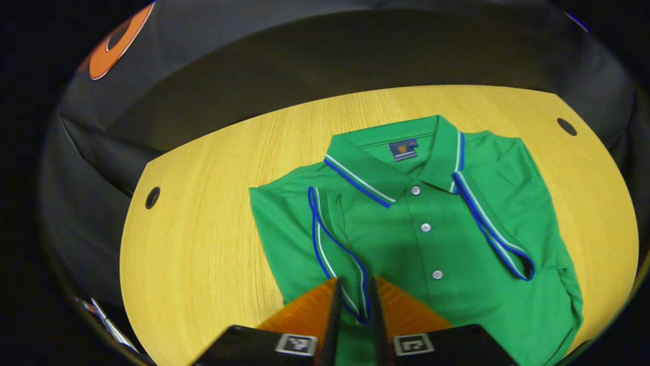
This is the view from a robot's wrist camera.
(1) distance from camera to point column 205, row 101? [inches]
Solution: About 11.3 inches.
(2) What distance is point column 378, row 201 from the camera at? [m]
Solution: About 0.188 meters from the camera.
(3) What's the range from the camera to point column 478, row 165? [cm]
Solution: Estimated at 17.8 centimeters.
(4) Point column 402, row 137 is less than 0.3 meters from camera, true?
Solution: Yes.
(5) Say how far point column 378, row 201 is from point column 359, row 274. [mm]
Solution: 77 millimeters or so.
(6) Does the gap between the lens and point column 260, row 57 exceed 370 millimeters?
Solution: No.
